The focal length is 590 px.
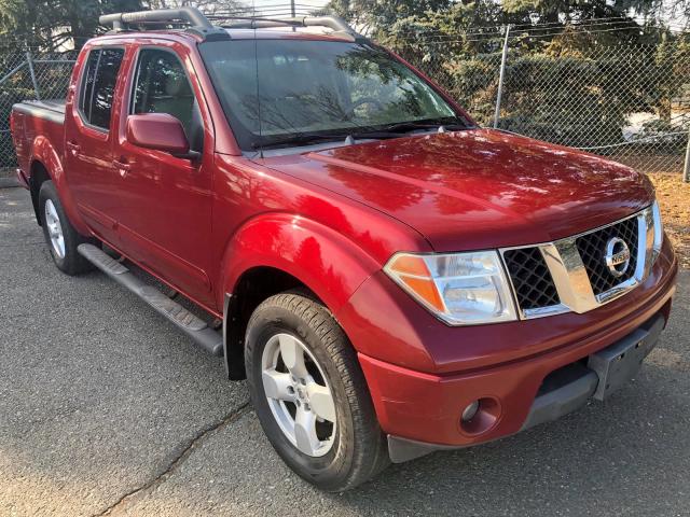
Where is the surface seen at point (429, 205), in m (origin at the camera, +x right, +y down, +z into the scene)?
(0.30, -0.19, 2.07)

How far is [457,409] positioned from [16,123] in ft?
17.1

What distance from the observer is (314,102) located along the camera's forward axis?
308 cm

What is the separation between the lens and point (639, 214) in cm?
239

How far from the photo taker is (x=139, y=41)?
3.50 m

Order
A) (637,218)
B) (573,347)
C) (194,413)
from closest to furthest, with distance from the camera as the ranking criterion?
1. (573,347)
2. (637,218)
3. (194,413)

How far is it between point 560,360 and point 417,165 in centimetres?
101

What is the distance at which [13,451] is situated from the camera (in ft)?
8.98

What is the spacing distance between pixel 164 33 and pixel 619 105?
860 centimetres

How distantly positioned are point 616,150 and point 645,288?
28.0ft

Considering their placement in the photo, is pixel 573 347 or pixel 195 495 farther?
pixel 195 495

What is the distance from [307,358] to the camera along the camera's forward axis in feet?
7.82

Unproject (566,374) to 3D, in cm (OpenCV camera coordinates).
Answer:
(80, 42, 213)

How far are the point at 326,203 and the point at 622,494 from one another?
5.55ft

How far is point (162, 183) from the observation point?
308cm

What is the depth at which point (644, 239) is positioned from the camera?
2396 millimetres

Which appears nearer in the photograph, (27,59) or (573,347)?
(573,347)

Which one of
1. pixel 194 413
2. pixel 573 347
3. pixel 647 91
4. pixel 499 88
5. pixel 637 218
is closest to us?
pixel 573 347

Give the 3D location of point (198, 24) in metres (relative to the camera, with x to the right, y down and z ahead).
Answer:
(-0.82, -1.32, 3.29)

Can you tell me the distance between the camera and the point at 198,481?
2.52m

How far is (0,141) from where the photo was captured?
9805mm

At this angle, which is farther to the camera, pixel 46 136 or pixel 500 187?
pixel 46 136

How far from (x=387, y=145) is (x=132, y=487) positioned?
192 centimetres
